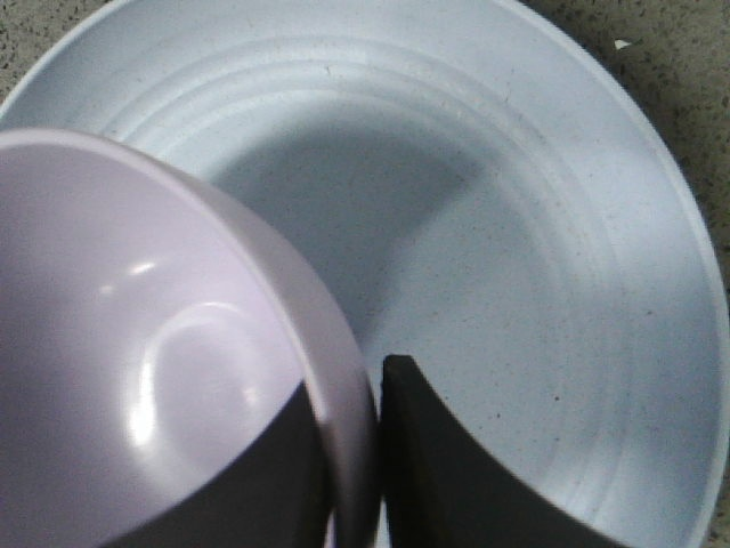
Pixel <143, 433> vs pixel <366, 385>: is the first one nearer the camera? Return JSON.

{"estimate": false}

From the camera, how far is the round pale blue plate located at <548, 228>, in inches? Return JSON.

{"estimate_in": 6.5}

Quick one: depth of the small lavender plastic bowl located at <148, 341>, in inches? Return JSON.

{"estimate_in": 6.5}

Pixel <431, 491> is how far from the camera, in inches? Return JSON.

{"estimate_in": 2.8}

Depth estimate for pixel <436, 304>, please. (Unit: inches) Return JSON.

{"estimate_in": 6.6}

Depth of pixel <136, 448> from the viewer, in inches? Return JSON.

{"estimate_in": 6.4}

